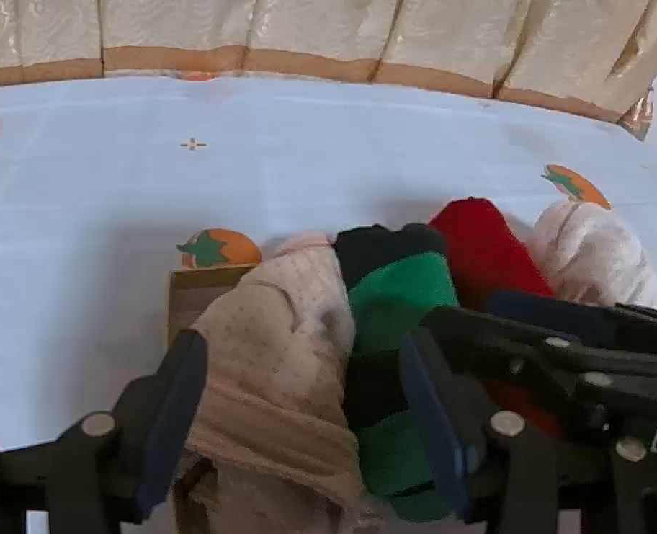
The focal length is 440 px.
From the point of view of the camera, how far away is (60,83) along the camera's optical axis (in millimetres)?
385

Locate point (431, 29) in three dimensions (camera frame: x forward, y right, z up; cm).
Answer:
(45.8, 12.6, 27.8)

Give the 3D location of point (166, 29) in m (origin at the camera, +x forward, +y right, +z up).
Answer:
(0.388, -0.167, 0.245)

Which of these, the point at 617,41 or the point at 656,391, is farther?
the point at 617,41

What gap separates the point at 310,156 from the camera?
14.18 inches

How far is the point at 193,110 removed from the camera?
38.3 cm

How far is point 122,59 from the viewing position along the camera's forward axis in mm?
399

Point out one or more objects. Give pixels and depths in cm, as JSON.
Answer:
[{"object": "white cloth", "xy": [40, 311], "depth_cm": 20.5}, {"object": "shallow brown drawer box", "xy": [199, 276], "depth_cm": 21.6}]

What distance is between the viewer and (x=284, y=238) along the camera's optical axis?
28.3 centimetres

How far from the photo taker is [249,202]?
305mm

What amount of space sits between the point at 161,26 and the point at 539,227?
0.401 meters

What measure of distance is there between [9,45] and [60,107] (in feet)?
0.364

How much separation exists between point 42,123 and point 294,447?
1.223 ft

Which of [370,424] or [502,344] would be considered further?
[370,424]

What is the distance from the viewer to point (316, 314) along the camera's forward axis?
0.172 meters

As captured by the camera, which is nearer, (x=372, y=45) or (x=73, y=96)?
(x=73, y=96)

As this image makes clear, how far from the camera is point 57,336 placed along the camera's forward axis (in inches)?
7.79

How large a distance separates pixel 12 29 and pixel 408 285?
463 millimetres
